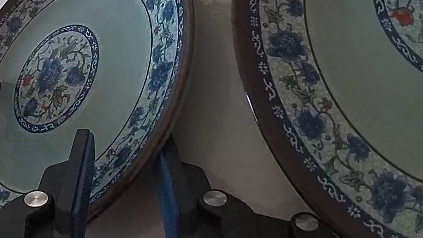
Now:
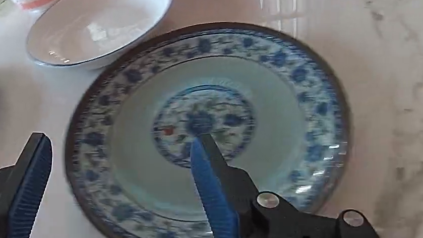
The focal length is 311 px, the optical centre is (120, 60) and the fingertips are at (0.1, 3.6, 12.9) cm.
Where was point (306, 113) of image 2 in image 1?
out of view
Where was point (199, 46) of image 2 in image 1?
out of view
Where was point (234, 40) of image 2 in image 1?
out of view
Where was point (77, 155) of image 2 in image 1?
[271, 82]
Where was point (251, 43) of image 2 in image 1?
out of view
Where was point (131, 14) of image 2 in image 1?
out of view
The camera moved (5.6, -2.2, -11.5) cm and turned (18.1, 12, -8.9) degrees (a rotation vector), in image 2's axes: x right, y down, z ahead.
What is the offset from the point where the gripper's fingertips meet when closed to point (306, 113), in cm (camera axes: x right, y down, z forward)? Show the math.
Same point in image 1: out of view, so can't triangulate
Estimated depth ~ 18.0 cm
Right of the camera ~ 12.5 cm
Down from the camera ~ 3.6 cm
Offset = (right, down, depth) - fingertips = (12.5, 3.6, 18.0) - (0.1, 3.6, 12.9) = (12.4, 0.0, 5.1) cm
Would closing now pinch that exact spot? no
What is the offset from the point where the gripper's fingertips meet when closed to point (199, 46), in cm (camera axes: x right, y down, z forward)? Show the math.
Same point in image 1: out of view, so can't triangulate
Estimated depth ~ 26.3 cm
Right of the camera ~ 6.9 cm
Down from the camera ~ -1.2 cm
Offset = (right, down, depth) - fingertips = (6.9, -1.2, 26.3) - (0.1, 3.6, 12.9) = (6.8, -4.8, 13.4) cm
Would closing now pinch that exact spot? no
